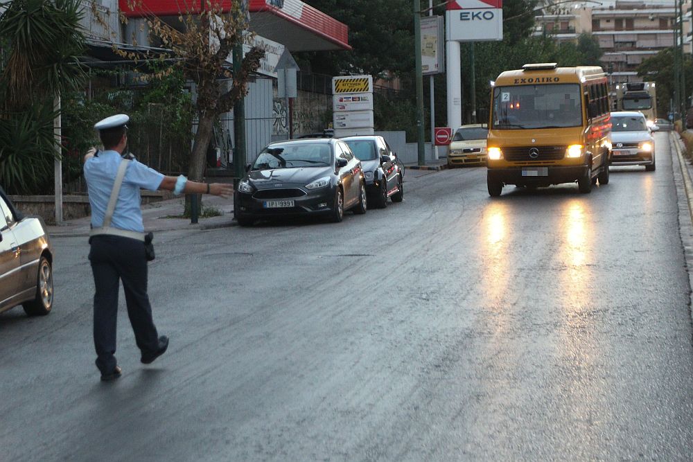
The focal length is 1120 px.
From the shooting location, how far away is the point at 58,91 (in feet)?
65.7

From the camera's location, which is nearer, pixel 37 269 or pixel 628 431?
pixel 628 431

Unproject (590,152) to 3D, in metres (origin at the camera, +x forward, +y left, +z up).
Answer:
(23.08, -5.02, 1.61)

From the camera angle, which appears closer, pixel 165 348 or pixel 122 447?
pixel 122 447

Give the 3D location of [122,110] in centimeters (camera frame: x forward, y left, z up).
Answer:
(2812, 563, 303)

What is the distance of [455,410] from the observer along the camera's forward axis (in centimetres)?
614

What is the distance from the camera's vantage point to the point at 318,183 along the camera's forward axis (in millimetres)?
18844

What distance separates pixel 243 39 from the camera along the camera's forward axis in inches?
864

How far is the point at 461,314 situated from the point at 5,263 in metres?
3.81

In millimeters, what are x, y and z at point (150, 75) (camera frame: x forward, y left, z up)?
(24031, 4214, 3344)

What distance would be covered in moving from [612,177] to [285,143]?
39.0 ft

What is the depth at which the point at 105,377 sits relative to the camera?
715 cm

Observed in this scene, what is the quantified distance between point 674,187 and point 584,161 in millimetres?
3433

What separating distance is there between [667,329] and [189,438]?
4.41m

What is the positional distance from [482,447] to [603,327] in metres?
3.58

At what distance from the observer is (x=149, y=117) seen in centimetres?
2770

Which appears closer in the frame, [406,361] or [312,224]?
[406,361]

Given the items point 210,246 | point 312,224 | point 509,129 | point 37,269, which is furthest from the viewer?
point 509,129

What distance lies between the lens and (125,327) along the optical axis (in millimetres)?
9219

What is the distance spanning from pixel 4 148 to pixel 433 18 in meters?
27.9

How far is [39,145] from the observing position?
67.1 ft

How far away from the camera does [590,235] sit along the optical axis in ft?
51.1

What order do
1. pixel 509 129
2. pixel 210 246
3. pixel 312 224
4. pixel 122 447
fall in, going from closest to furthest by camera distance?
pixel 122 447, pixel 210 246, pixel 312 224, pixel 509 129
